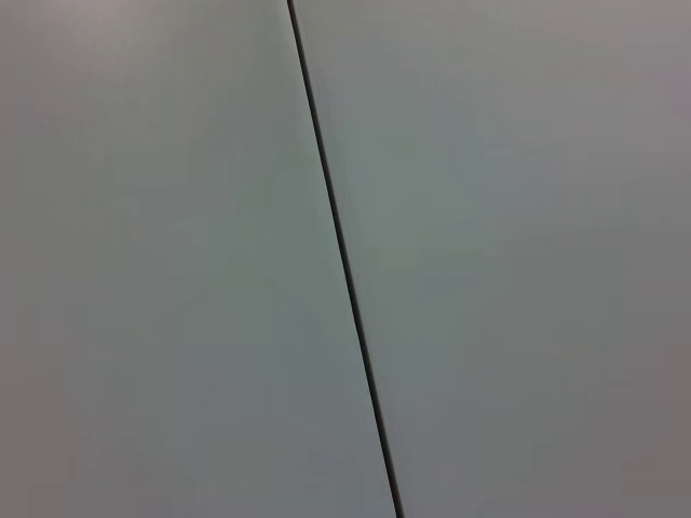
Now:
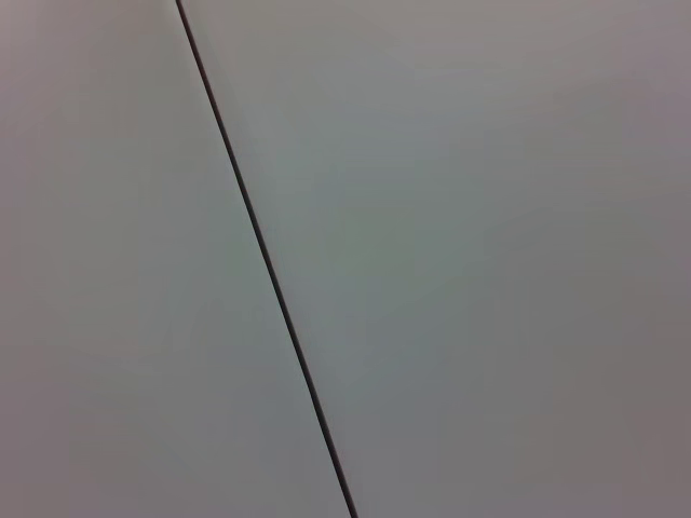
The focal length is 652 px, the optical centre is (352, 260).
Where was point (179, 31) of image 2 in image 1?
[295, 62]
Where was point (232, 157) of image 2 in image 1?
[336, 206]
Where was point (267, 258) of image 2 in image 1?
[361, 330]
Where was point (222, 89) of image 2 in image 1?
[334, 129]
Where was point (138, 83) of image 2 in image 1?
[243, 114]
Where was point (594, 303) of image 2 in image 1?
out of view
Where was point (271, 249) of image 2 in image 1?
[368, 321]
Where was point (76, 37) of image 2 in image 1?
[184, 58]
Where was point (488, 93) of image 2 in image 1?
[649, 163]
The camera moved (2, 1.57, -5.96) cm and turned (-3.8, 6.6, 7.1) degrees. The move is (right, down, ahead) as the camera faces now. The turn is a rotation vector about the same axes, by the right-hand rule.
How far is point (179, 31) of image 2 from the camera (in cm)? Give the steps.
Same point in image 1: (295, 62)
Lens distortion: small
Without the rotation = (295, 62) rotated by (3.8, -6.6, -7.1) degrees = (188, 23)
Shift in x = 188 − 179 = 9 px, too small to triangulate
Depth by eye ≈ 42.7 cm
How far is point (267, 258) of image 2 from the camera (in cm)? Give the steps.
Same point in image 1: (361, 330)
Lens distortion: small
Without the rotation = (361, 330) rotated by (3.8, -6.6, -7.1) degrees = (292, 290)
Shift in y = 290 − 258 = 32 px
Pixels from centre = 290 − 260 = 30 px
Depth = (focal length × move down − pixels from centre × move ahead) / shift = (652 × 1.57 − 30 × (-5.96)) / 32 = (1023.64 − (-178.8)) / 32 = 1202.44 / 32 = 37.6 cm
